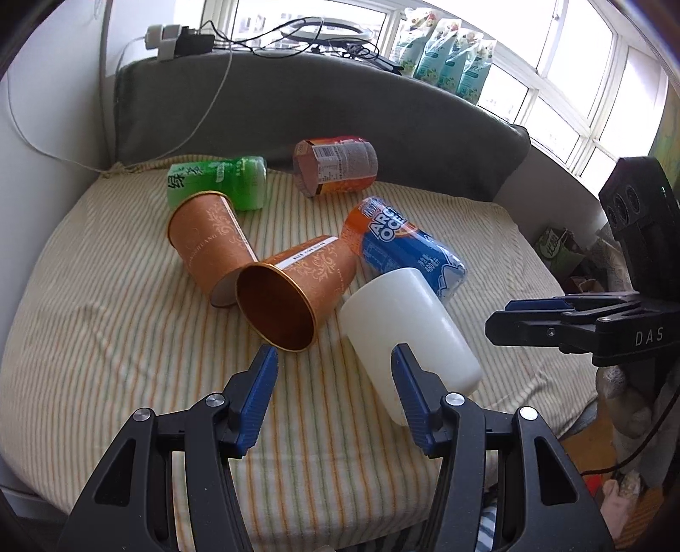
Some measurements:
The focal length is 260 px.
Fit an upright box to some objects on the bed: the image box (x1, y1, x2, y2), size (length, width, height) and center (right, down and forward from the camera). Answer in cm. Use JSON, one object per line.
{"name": "brown paper cup", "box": [167, 192, 257, 307], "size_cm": [8.4, 5.4, 6.5], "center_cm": [-10.7, -1.9, 20.1]}
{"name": "brown paper cup", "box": [237, 236, 357, 352], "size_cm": [8.0, 7.1, 7.0], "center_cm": [-3.1, 0.3, 19.9]}

